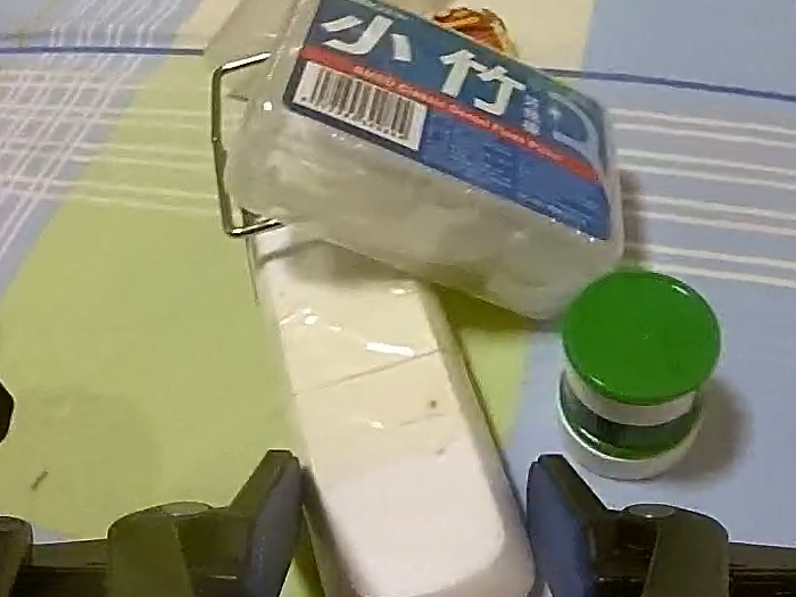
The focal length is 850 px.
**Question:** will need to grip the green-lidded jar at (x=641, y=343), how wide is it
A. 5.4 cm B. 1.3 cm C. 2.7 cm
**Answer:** C

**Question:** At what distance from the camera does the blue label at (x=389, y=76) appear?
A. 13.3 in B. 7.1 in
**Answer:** B

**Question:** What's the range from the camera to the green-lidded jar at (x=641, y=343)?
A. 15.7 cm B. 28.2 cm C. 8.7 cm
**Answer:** A

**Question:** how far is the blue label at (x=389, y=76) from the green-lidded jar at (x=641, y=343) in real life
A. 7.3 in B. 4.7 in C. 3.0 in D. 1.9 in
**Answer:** C

